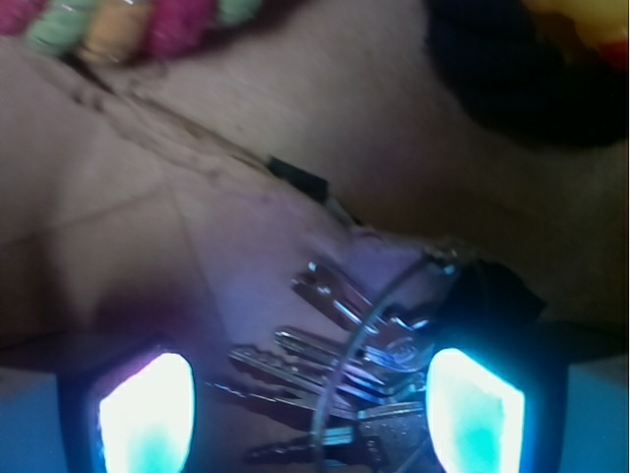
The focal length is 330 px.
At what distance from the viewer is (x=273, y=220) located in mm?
67

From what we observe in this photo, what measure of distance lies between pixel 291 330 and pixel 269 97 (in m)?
0.050

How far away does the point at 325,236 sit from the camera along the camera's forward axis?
2.69 inches

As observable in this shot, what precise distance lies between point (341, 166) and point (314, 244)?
0.69 inches

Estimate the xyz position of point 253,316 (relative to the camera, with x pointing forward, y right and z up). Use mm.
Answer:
(73, -10, -17)

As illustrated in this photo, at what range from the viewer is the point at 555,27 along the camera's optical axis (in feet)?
0.197

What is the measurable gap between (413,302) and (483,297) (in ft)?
0.051

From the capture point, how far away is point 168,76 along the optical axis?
2.46 inches

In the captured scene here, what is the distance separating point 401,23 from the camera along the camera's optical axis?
62 millimetres

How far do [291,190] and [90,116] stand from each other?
43mm

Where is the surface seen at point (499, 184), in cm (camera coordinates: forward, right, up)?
(6.9, 4.4, 1.2)

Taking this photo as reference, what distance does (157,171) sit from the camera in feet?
0.214

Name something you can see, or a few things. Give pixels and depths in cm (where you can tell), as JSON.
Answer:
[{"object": "rope ring", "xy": [118, 24]}, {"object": "silver keys", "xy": [367, 362], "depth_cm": 7.2}]

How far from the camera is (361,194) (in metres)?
0.069

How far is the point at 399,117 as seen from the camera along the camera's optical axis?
6.6 cm
